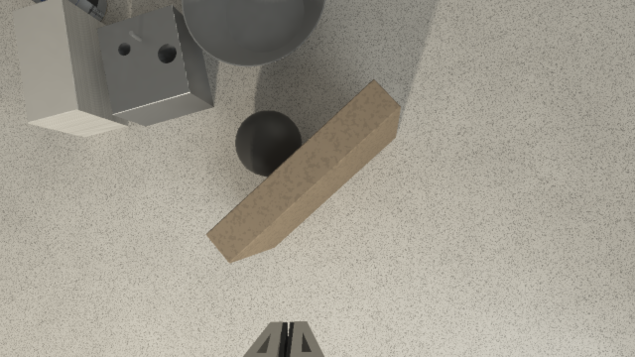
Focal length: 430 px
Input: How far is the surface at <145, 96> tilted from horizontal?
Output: ~0 deg
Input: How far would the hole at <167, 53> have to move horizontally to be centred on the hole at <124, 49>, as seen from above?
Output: ~0.05 m
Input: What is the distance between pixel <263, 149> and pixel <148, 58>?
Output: ~0.15 m
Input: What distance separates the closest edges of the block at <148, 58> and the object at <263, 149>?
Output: ~0.05 m
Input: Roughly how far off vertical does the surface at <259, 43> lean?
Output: ~90 deg
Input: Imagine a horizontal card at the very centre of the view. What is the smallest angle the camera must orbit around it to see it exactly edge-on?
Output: ~80 deg
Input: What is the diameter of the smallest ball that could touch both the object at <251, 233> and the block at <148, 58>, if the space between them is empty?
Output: ~0.13 m
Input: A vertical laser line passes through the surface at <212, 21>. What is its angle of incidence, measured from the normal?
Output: ~52 deg
